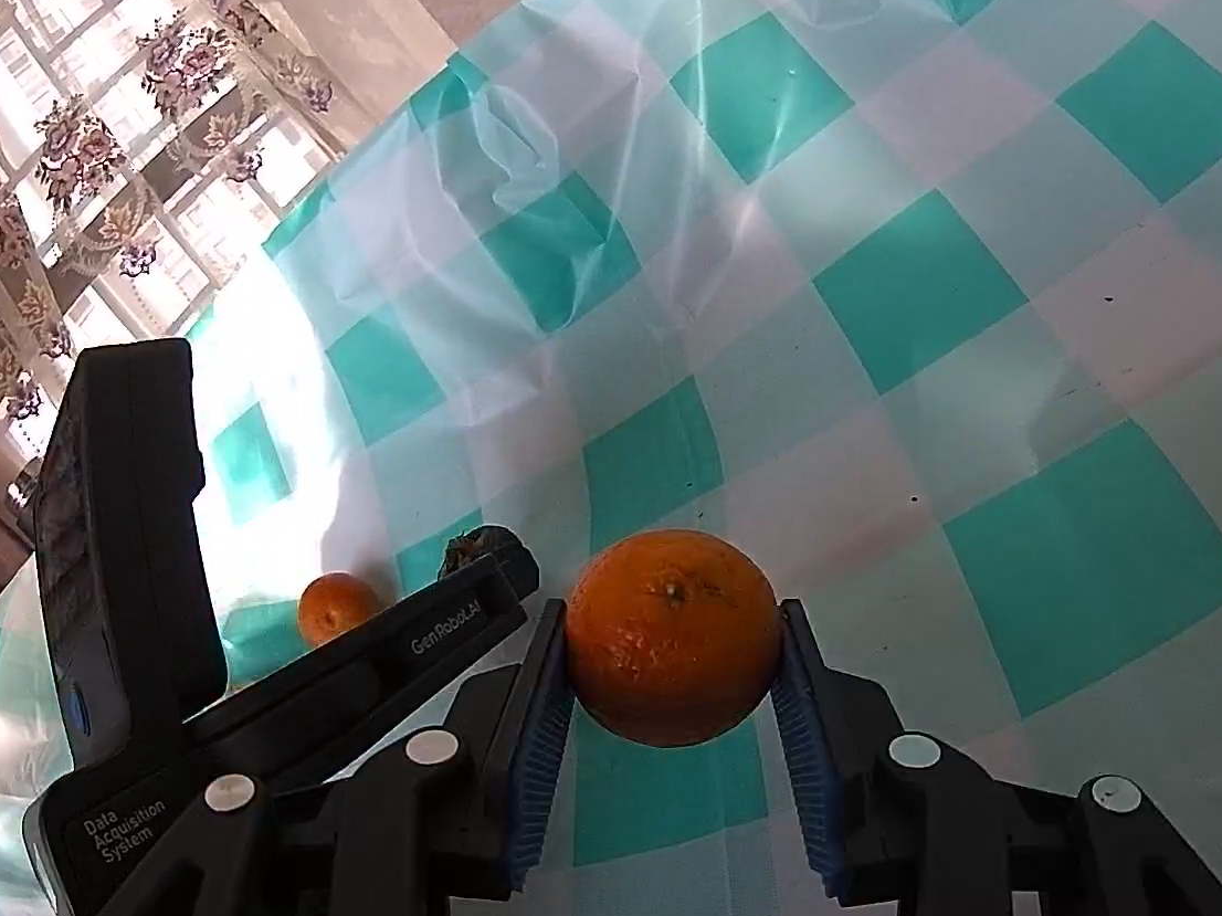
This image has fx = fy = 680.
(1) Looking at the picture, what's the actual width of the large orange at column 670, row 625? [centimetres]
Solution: Somewhere near 3.4 cm.
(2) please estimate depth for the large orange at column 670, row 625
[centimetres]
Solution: 10.1 cm.
